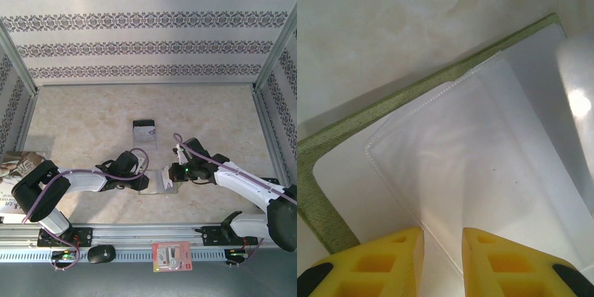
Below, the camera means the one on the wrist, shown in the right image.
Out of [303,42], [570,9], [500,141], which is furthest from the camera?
[570,9]

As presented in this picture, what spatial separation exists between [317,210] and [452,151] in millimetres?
51

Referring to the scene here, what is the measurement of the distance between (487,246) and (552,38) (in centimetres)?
11.0

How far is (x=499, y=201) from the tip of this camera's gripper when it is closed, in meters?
0.03

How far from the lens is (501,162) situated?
0.10 metres

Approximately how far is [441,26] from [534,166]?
7.4 cm

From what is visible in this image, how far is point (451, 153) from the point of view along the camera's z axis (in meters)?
0.10

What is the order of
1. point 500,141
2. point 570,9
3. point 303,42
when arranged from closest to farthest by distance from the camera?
1. point 303,42
2. point 500,141
3. point 570,9

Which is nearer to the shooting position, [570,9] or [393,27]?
[393,27]

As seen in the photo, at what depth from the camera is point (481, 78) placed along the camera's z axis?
10.3cm

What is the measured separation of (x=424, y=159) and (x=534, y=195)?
0.05 m

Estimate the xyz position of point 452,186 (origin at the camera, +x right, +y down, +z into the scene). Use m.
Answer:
(0.003, 0.015, 0.096)

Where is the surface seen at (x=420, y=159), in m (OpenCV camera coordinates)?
(-0.009, 0.004, 0.091)

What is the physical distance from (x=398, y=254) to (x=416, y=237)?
0.01m

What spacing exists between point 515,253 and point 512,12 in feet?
0.38

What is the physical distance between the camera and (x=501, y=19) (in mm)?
123

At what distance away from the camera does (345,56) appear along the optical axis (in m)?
0.09

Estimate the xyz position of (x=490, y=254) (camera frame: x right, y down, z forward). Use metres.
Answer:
(0.013, 0.031, 0.070)

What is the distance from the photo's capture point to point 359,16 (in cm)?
8.9

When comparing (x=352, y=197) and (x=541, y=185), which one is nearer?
(x=352, y=197)

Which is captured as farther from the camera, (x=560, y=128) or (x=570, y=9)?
(x=570, y=9)

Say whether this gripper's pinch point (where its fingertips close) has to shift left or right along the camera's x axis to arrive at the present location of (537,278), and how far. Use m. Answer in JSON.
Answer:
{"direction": "right", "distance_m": 0.024}

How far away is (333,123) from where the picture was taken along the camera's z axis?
0.08 m

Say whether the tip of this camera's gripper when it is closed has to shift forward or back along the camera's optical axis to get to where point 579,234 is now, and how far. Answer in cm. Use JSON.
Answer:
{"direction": "forward", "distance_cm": 2.9}

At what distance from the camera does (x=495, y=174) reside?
0.334 feet

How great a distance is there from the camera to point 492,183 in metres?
0.10

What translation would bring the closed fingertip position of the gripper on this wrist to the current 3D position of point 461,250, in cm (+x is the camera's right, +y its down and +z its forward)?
(0.8, 0.6, 0.5)
